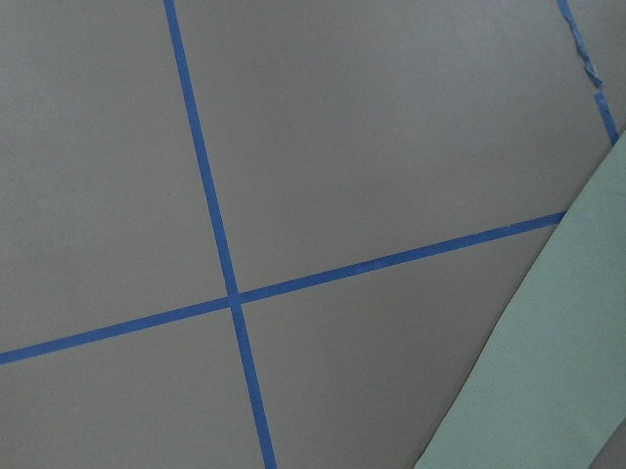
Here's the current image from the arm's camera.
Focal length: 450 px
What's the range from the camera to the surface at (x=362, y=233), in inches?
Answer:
Approximately 17.0 inches.
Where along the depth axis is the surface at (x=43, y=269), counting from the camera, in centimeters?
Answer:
Roughly 42.2 centimeters from the viewpoint.
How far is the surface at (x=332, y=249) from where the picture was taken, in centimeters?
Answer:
It's about 42.8 centimeters away.
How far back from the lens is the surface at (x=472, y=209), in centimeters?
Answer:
About 43.6 centimeters.
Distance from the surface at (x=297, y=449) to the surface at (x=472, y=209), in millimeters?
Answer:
I get 273 millimeters.
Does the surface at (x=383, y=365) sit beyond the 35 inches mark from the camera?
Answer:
no
